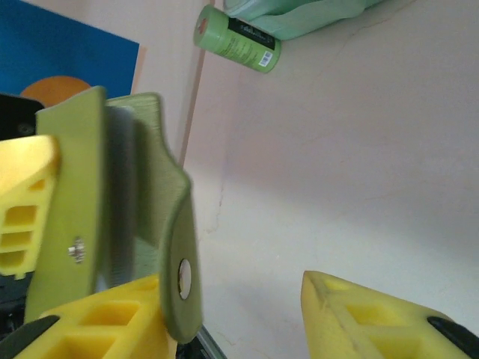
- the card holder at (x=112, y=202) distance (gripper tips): 5.0 cm.
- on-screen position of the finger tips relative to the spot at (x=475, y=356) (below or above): Above.
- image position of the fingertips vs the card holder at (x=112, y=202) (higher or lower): Lower.
